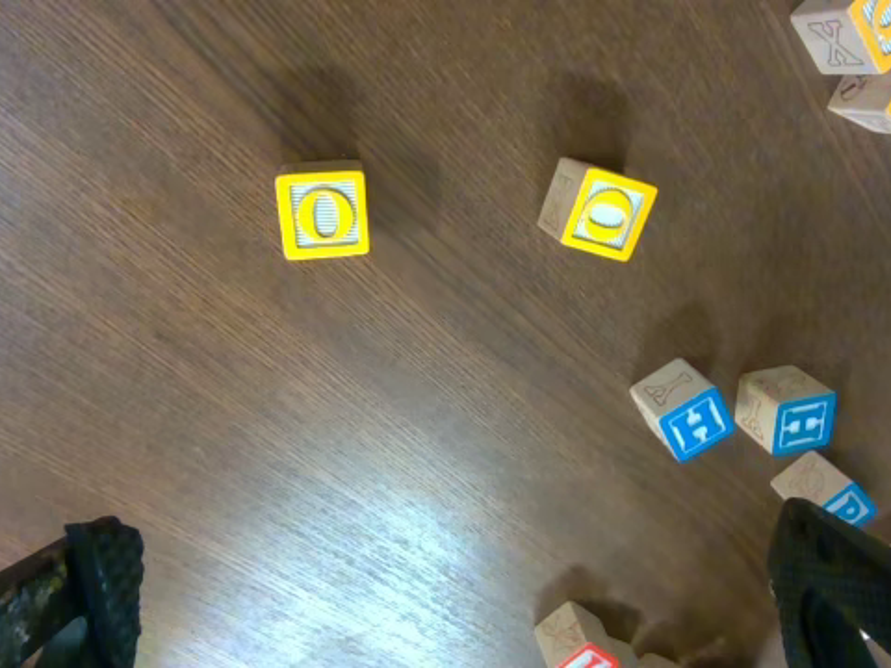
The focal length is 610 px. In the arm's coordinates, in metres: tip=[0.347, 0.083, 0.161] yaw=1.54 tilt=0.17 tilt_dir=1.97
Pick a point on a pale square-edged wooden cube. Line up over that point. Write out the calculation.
Pale square-edged wooden cube: at (784, 411)
Where the gripper would land: (373, 263)
Error right in the image ≈ 0.186 m
Error up in the image ≈ -0.069 m
Image right, in the arm's axes = (cos(yaw), sin(yaw)) = (cos(1.54), sin(1.54)) = (0.031, 1.000)
Image up, in the arm's axes = (-sin(yaw), cos(yaw)) = (-1.000, 0.031)
Move = error right * image right + error up * image up = 0.186 * (0.031, 1.000) + (-0.069) * (-1.000, 0.031) = (0.075, 0.184) m
Goal = tip + move = (0.347, 0.083) + (0.075, 0.184) = (0.422, 0.267) m
Distance to move = sqrt(0.075^2 + 0.184^2) = 0.199 m
Lined up already (within 0.02 m)? 0.199 >= 0.02, so no
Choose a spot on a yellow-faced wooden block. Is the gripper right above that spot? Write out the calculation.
Yellow-faced wooden block: at (318, 186)
Where the gripper would land: (373, 263)
Error right in the image ≈ -0.019 m
Error up in the image ≈ 0.036 m
Image right, in the arm's axes = (cos(yaw), sin(yaw)) = (cos(1.54), sin(1.54)) = (0.031, 1.000)
Image up, in the arm's axes = (-sin(yaw), cos(yaw)) = (-1.000, 0.031)
Move = error right * image right + error up * image up = -0.019 * (0.031, 1.000) + 0.036 * (-1.000, 0.031) = (-0.037, -0.018) m
Goal = tip + move = (0.347, 0.083) + (-0.037, -0.018) = (0.310, 0.065) m
Distance to move = sqrt((-0.037)^2 + (-0.018)^2) = 0.041 m
Lined up (within 0.02 m)? 0.041 >= 0.02, so no
